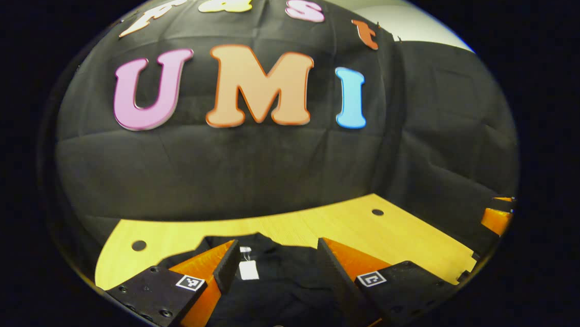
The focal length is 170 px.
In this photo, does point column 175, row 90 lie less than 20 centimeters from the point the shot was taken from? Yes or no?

no

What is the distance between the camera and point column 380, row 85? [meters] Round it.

approx. 0.53 meters

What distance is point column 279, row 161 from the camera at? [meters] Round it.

approx. 0.53 meters

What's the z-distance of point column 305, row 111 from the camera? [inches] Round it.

approx. 20 inches

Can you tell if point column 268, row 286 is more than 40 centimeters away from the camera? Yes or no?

no

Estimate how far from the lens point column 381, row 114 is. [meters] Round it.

approx. 0.58 meters

